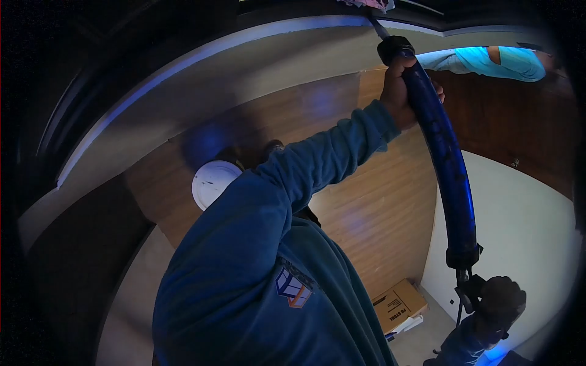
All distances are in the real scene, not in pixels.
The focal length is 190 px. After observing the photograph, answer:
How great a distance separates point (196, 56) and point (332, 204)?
1.46 meters

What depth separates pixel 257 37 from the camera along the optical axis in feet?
0.73

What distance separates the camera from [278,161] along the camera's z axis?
0.901 feet

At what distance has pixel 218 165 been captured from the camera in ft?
3.00

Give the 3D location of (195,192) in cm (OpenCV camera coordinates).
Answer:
(-56.7, 2.8, 87.6)

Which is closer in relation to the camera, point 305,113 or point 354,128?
point 354,128

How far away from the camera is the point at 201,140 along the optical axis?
1.17m

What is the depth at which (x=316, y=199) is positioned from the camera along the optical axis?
4.921 ft

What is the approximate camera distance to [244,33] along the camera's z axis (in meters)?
0.21

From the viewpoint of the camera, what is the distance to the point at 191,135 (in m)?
1.12

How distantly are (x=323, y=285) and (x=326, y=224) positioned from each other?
4.613 ft

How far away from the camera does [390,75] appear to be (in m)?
0.22

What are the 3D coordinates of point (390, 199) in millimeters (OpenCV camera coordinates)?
(877, 125, 1727)

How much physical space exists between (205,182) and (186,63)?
0.77 m

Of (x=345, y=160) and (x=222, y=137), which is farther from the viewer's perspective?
(x=222, y=137)

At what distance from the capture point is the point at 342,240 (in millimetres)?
1828

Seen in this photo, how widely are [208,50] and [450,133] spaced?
385mm

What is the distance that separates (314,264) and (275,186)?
160 millimetres

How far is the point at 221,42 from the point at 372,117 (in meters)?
0.27

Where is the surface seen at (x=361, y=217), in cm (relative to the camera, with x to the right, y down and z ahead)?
(56.2, 29.3, 172.2)
